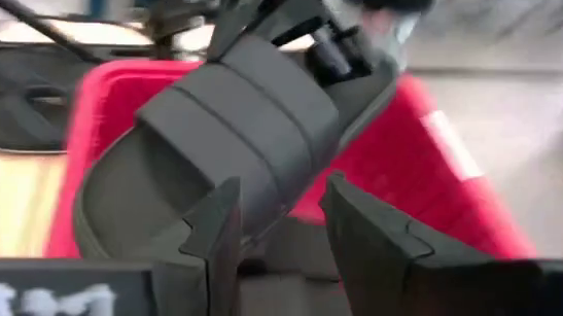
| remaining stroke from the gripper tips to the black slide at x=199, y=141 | 0.064 m |
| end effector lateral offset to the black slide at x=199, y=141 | Left by 0.036 m |
